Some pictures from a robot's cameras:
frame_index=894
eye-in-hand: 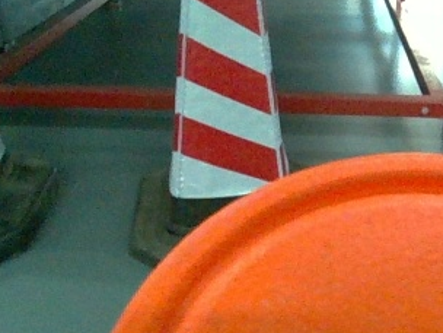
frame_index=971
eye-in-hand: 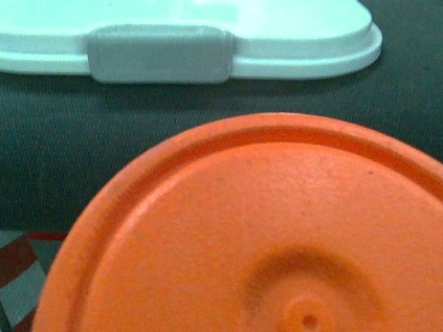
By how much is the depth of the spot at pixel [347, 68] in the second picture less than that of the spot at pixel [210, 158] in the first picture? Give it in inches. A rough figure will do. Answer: 33
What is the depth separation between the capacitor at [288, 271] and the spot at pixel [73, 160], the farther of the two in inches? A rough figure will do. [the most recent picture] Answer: 4
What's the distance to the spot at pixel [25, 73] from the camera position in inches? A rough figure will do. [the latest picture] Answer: 8
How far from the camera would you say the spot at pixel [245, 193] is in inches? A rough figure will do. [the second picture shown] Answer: 3
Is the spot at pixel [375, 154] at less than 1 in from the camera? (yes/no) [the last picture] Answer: No
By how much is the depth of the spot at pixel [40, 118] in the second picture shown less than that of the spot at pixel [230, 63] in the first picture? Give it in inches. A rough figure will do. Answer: 31
